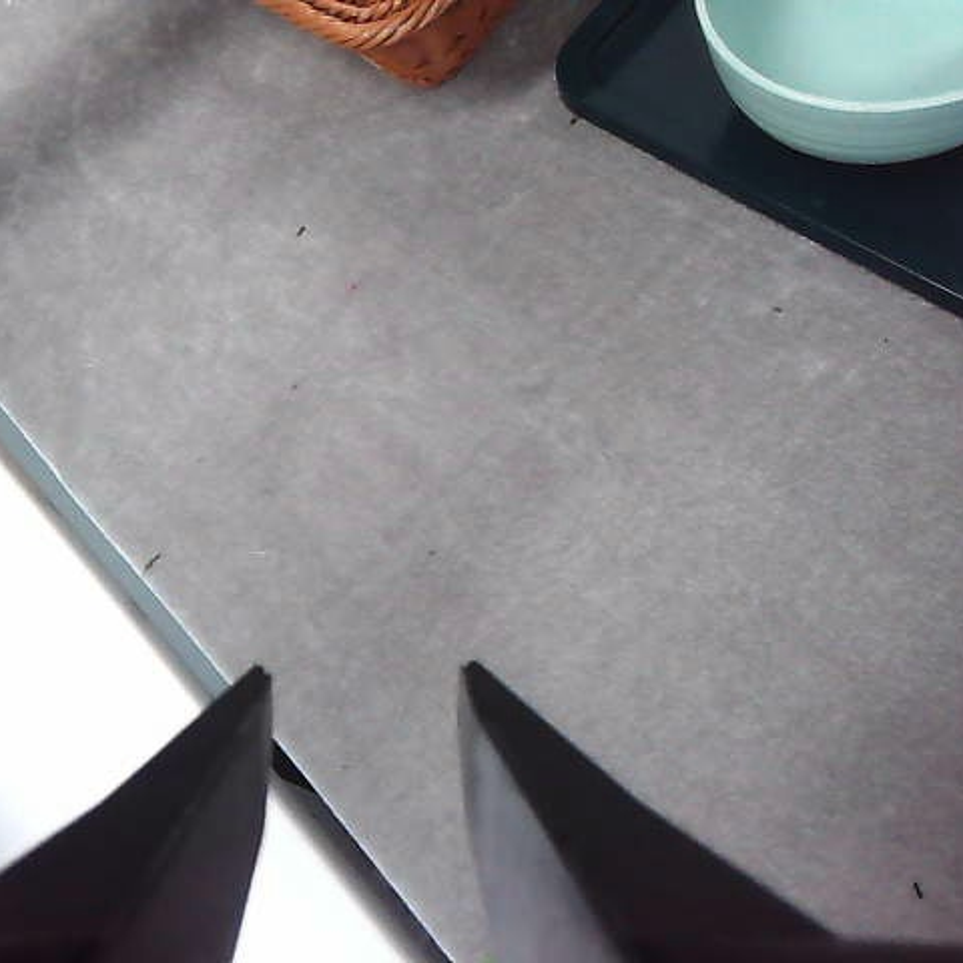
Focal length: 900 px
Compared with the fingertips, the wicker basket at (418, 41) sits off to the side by 1 in right.
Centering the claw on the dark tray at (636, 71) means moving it 4 in right and 4 in up.
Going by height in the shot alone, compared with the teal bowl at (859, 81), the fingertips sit lower.
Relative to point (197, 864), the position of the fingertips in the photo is higher.
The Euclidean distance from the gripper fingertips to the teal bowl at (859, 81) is 13 in.
